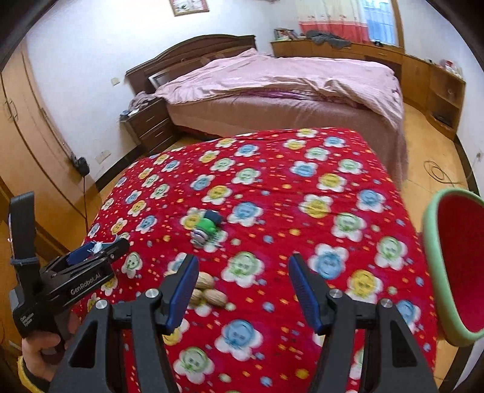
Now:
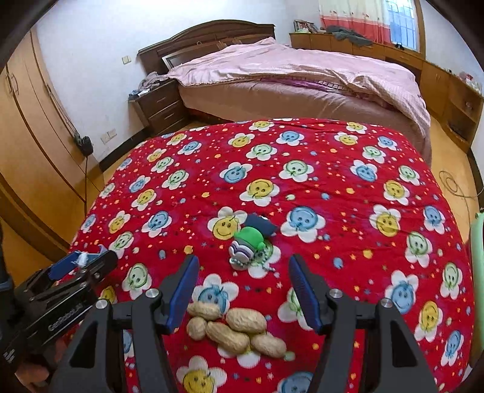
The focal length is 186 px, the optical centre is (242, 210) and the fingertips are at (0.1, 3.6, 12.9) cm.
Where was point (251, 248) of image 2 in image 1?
[205, 231]
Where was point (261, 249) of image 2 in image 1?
[212, 233]
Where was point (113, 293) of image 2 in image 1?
[115, 278]
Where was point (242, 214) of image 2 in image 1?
[203, 211]
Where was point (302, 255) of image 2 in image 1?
[241, 235]
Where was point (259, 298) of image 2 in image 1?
[210, 265]
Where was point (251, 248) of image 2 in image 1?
[204, 231]
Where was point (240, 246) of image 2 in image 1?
[197, 230]
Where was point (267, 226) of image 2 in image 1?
[216, 216]
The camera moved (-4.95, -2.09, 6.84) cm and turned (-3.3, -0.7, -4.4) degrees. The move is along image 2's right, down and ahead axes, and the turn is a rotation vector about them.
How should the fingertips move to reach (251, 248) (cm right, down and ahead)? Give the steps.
In image 1: (205, 231)
Lens distortion: small
Corrected for the turn = (205, 231) rotated by (3.3, 0.7, 4.4) degrees = (206, 217)
Shift in x = 206 - 251 = -45 px
Pixels from centre = 206 - 242 = -36 px
Depth = (focal length * move right - pixels from centre * move ahead) / shift = (186 * (-4.95) - (-36) * 6.84) / (-45) = (-920.7 - (-246.24)) / (-45) = -674.46 / (-45) = 15.0 cm
Right of the camera = (x - centre x) * depth / focal length = (251 - 242) * 15.0 / 186 = 0.7 cm
Down from the camera = (y - centre y) * depth / focal length = (248 - 210) * 15.0 / 186 = 3.1 cm
Offset = (right, down, depth) - fingertips = (0.7, 3.1, 15.0) - (0.1, 3.6, 12.9) = (0.6, -0.5, 2.1) cm
Between the fingers? no
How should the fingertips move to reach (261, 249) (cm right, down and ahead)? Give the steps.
In image 1: (212, 233)
Lens distortion: small
Corrected for the turn = (212, 233) rotated by (3.3, 0.7, 4.4) degrees = (213, 220)
Shift in x = 213 - 261 = -48 px
Pixels from centre = 213 - 242 = -29 px
Depth = (focal length * move right - pixels from centre * move ahead) / shift = (186 * (-4.95) - (-29) * 6.84) / (-48) = (-920.7 - (-198.36)) / (-48) = -722.34 / (-48) = 15.0 cm
Right of the camera = (x - centre x) * depth / focal length = (261 - 242) * 15.0 / 186 = 1.5 cm
Down from the camera = (y - centre y) * depth / focal length = (249 - 210) * 15.0 / 186 = 3.1 cm
Offset = (right, down, depth) - fingertips = (1.5, 3.1, 15.0) - (0.1, 3.6, 12.9) = (1.4, -0.5, 2.1) cm
Between the fingers? no
